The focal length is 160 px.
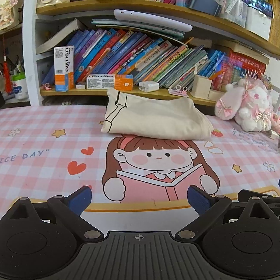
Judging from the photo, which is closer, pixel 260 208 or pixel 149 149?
pixel 260 208

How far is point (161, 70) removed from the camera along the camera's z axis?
0.50m

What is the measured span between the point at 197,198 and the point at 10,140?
1.309ft

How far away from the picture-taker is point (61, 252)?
0.140 ft

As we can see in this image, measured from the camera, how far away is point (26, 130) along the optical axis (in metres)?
0.33

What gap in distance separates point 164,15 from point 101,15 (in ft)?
0.67

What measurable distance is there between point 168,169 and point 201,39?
510 mm

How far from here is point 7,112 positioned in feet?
1.31

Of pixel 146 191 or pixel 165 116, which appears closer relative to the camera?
pixel 146 191

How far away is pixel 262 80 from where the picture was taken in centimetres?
46.7

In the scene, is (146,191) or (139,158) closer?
(146,191)

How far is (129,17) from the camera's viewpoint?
1.072 feet

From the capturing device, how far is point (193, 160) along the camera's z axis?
30.1 cm

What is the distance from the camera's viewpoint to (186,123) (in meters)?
0.34

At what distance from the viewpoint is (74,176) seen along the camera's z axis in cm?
23.9

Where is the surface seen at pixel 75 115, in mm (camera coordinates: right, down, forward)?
(-173, -69, 406)

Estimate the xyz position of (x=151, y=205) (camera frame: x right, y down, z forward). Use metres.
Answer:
(0.016, 0.091, 0.212)

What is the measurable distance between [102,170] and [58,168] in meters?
0.08

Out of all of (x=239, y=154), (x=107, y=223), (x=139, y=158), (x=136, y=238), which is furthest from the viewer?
(x=239, y=154)

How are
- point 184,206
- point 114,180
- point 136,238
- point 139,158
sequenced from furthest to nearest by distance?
point 139,158 > point 114,180 > point 184,206 > point 136,238

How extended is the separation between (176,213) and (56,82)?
1.554 feet

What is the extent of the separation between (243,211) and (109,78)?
1.541 ft

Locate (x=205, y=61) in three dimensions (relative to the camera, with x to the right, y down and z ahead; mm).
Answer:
(227, -276, 476)
